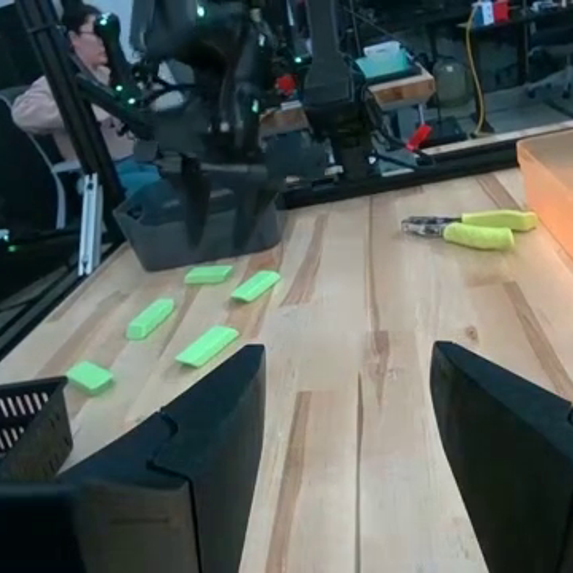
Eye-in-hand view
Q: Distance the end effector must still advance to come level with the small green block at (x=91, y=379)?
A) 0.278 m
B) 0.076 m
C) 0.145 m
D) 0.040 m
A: A
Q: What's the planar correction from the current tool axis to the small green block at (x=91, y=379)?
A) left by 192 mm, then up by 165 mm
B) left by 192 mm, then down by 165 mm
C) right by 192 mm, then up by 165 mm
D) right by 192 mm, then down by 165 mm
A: B
